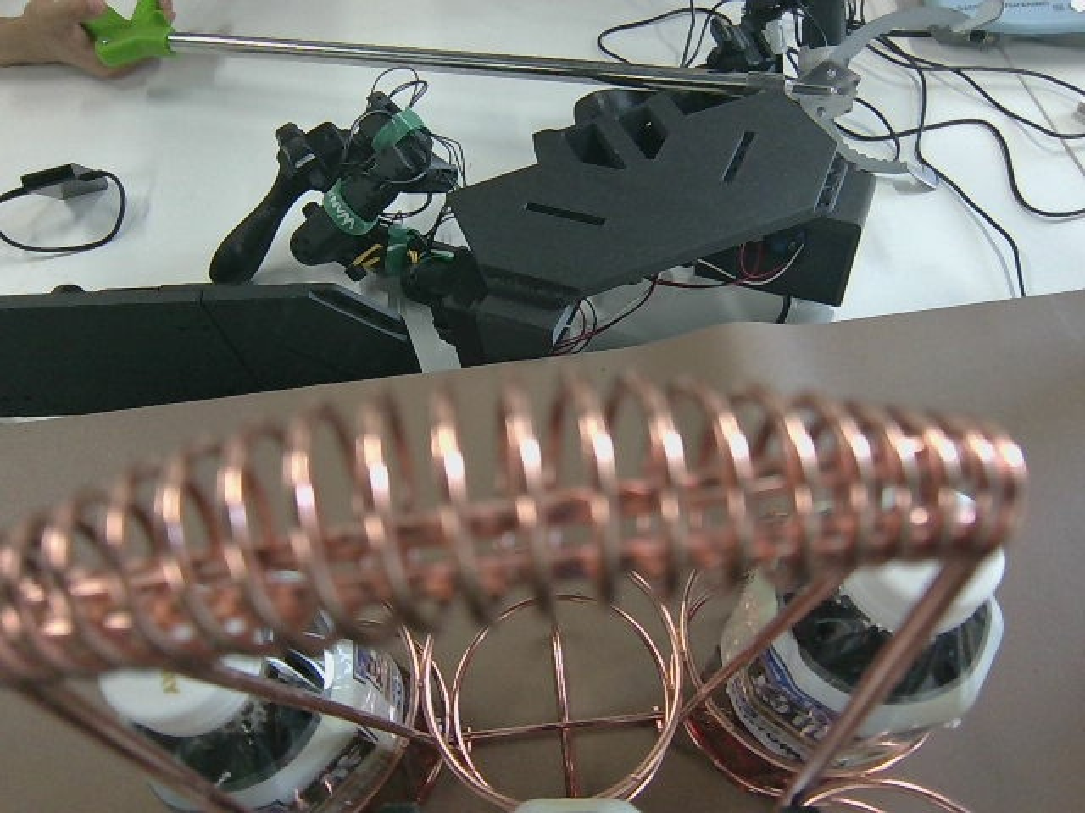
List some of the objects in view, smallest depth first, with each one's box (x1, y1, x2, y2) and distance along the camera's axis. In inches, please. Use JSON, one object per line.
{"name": "copper wire rack", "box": [0, 374, 1026, 811], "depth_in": 3.8}
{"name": "bottle with white lid", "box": [100, 640, 409, 813], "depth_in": 7.7}
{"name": "bottle with white lid", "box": [692, 550, 1005, 793], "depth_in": 7.9}
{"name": "black power adapter", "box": [20, 163, 108, 200], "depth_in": 26.1}

